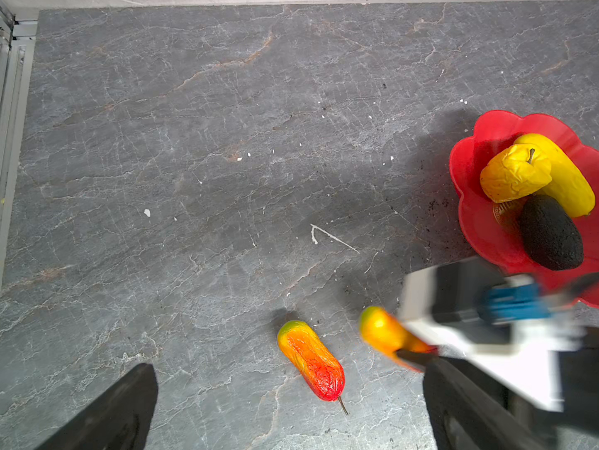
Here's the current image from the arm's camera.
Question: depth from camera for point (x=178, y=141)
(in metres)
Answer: 0.370 metres

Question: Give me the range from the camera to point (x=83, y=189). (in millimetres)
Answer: 335 millimetres

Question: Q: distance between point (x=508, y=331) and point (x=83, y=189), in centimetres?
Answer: 43.9 centimetres

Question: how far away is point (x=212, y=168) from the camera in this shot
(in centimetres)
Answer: 36.5 centimetres

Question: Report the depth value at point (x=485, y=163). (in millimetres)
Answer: 401 millimetres

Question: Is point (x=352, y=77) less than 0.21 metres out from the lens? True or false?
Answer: False

